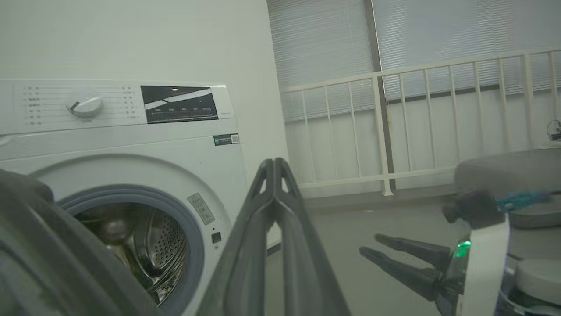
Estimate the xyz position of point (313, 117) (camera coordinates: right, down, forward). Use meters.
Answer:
(0.333, -0.337, 2.037)

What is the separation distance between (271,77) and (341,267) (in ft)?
3.744

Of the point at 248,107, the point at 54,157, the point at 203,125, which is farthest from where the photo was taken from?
the point at 248,107

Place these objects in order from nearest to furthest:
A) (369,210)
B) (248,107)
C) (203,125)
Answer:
1. (203,125)
2. (248,107)
3. (369,210)

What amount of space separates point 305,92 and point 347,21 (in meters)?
0.696

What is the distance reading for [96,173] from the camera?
39.0 centimetres

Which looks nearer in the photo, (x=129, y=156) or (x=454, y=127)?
(x=129, y=156)

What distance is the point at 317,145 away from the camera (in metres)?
2.071

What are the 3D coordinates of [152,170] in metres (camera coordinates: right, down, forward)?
(-0.263, 0.036, 0.446)

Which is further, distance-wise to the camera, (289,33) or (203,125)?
(289,33)

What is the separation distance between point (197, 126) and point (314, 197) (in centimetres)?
184.0

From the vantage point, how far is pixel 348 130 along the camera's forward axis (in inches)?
77.60

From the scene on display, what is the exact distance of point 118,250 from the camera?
697 millimetres

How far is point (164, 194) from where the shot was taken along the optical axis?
1.509 ft

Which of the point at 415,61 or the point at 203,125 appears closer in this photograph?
the point at 203,125

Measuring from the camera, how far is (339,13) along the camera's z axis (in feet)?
5.995

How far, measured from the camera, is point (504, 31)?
1.530m

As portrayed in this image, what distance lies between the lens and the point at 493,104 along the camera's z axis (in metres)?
1.582

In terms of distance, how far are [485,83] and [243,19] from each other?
186.5cm

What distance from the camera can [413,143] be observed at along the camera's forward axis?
181.6cm

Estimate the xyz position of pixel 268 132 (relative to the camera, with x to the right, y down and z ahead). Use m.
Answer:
(-0.060, -0.126, 1.340)

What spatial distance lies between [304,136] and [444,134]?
1.173 meters

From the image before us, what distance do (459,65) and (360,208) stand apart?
1380mm
